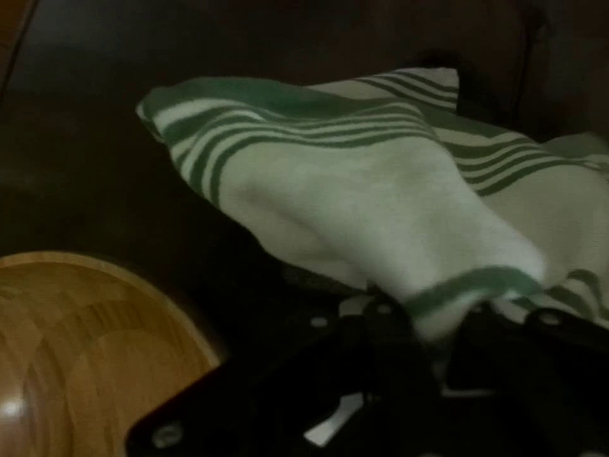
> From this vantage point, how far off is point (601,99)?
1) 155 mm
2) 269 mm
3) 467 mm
3
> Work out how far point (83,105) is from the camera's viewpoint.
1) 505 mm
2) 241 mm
1
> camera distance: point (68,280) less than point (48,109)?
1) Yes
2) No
1
